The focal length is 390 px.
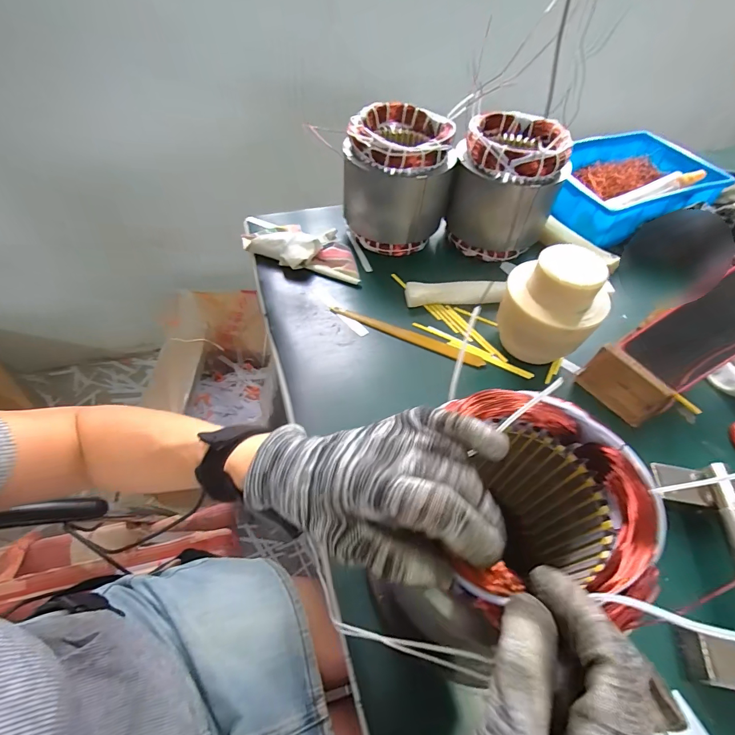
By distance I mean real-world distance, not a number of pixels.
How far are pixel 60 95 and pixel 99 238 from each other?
52.5 centimetres

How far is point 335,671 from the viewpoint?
466 millimetres

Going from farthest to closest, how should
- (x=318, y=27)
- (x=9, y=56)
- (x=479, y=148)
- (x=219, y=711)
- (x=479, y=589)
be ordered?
(x=9, y=56) → (x=318, y=27) → (x=479, y=148) → (x=219, y=711) → (x=479, y=589)

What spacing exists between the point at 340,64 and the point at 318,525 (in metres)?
1.25

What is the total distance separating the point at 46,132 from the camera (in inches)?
50.39

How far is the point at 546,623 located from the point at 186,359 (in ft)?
3.07

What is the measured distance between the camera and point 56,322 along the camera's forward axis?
3.727 ft

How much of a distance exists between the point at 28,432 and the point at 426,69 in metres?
1.25

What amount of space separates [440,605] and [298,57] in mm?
1289

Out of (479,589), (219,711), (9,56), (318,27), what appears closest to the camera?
(479,589)

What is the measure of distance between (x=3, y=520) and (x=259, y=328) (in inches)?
25.71

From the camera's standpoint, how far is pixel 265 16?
0.91m

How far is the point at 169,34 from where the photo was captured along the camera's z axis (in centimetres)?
97.3

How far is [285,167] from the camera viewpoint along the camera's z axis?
134.0 cm

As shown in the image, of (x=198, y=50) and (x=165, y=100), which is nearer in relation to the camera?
(x=198, y=50)

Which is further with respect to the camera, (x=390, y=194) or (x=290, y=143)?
(x=290, y=143)

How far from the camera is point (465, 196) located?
56.2cm

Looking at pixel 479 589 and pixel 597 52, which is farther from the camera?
pixel 597 52

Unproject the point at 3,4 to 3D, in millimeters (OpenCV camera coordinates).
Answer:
(-920, -917, 975)

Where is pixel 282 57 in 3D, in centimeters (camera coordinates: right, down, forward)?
(-22.8, -83.5, 104.0)

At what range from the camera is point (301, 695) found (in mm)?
425

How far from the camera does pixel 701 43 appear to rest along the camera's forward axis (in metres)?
1.12

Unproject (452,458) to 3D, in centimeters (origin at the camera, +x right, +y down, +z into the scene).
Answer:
(4.4, 4.7, 19.9)
